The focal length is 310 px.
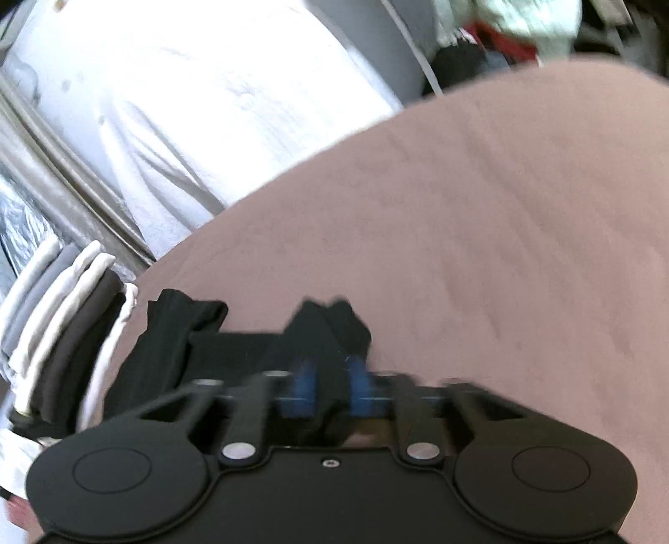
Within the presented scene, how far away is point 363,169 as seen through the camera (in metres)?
0.350

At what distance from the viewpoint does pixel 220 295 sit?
359 millimetres

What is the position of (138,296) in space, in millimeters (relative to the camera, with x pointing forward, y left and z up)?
(596, 423, -10)

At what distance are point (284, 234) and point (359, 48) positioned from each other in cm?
60.4

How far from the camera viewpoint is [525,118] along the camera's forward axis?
0.237m

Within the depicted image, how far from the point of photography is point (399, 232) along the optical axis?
24.6 cm

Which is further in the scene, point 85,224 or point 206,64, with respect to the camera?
point 85,224

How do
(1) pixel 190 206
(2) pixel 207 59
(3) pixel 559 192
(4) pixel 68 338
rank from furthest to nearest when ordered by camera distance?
(1) pixel 190 206
(2) pixel 207 59
(4) pixel 68 338
(3) pixel 559 192

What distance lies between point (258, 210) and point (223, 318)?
0.219 m

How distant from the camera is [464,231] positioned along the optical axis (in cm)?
20.6

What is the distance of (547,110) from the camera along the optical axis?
22.3 centimetres

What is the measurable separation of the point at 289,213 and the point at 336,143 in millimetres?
174

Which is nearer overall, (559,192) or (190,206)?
(559,192)

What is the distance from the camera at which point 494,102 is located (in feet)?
0.934

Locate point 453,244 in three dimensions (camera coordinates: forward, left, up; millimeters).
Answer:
(206, -86, 34)

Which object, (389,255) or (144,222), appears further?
(144,222)

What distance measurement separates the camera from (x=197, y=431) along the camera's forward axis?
64mm

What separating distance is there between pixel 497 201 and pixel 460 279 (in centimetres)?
7.7

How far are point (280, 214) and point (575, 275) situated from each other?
35.0 centimetres

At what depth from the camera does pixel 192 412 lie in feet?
0.231

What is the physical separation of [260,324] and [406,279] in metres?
0.136

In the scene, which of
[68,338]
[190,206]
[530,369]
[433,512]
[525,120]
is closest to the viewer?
[433,512]

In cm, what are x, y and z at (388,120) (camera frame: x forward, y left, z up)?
(41.2, -8.8, 25.8)
